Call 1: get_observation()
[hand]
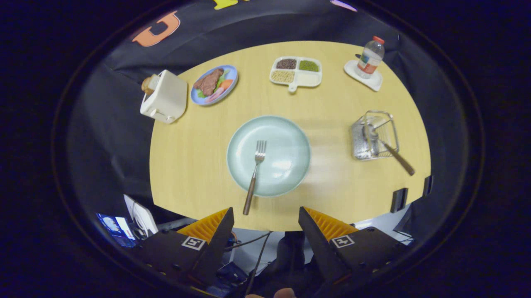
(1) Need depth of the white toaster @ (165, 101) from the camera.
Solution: 30 centimeters
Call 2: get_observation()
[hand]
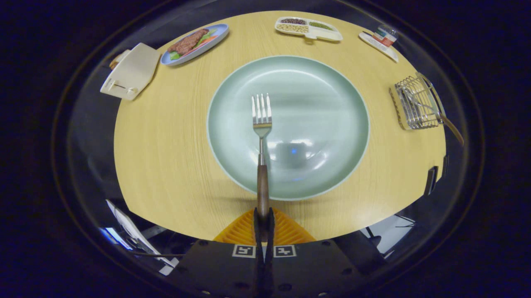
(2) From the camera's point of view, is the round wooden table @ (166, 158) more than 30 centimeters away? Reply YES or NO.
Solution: NO
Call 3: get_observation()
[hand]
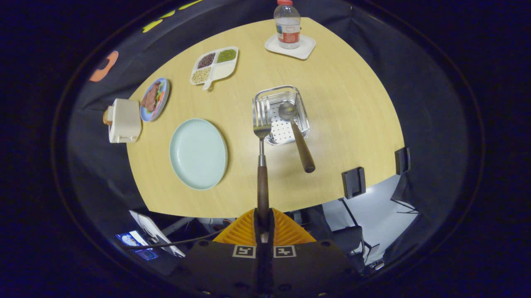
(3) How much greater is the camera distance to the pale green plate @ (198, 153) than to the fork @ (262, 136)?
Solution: 16 centimeters
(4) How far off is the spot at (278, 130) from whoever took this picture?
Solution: 29 centimeters
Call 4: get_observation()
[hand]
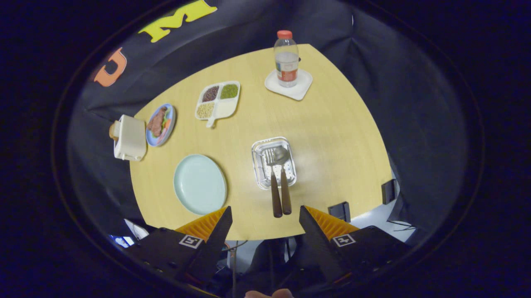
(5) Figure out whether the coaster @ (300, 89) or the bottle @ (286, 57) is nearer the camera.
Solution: The bottle
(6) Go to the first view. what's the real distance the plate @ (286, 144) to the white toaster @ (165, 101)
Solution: 42 centimeters
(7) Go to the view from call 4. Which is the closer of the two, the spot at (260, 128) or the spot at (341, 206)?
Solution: The spot at (341, 206)
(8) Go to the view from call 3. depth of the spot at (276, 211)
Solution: 13 centimeters
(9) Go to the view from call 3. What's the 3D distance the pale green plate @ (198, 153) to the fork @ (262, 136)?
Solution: 24 centimeters
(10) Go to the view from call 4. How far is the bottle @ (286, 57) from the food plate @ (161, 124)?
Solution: 54 centimeters
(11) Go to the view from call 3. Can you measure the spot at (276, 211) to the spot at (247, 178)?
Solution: 20 centimeters
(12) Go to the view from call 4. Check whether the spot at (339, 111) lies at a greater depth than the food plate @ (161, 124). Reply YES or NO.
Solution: NO
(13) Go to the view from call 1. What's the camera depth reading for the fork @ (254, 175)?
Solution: 30 centimeters
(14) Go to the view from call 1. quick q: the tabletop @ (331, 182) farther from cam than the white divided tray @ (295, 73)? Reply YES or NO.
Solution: NO
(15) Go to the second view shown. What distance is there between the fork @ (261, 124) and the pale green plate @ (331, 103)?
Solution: 10 centimeters
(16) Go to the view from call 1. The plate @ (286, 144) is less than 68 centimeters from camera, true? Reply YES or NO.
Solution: YES
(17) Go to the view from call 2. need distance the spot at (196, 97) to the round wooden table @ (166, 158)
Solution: 13 centimeters
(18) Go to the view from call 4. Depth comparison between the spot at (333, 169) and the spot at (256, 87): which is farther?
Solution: The spot at (256, 87)
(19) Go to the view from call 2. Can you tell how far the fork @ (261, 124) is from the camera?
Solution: 16 centimeters
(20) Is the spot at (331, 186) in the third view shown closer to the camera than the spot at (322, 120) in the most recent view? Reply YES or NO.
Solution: YES
